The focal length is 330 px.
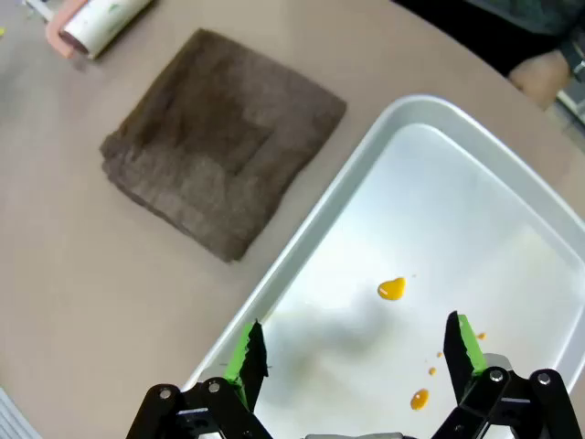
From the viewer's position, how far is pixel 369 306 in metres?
0.24

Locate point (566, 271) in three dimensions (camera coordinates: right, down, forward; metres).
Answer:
(0.265, 0.040, 0.236)

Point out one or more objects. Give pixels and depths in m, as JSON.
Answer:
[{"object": "orange drops", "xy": [391, 289], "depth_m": 0.240}, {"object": "silver tray", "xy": [475, 164], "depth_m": 0.254}, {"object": "cloth", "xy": [218, 136], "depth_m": 0.254}]

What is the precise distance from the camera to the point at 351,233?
0.25 meters

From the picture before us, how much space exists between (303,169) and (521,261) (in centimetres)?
20.5

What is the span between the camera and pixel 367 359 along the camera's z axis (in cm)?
23.2

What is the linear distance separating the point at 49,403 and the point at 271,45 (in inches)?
15.82

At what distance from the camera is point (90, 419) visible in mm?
227

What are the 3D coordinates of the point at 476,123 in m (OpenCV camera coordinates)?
(0.158, -0.088, 0.239)

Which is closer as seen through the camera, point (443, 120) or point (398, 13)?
point (443, 120)

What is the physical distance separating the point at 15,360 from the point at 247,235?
0.28 metres

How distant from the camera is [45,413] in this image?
227mm

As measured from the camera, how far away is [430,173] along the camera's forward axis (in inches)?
10.02

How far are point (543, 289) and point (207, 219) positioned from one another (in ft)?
0.97

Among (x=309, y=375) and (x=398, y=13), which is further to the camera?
(x=398, y=13)

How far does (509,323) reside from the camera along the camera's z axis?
0.23 m

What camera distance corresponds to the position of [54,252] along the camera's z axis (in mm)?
251
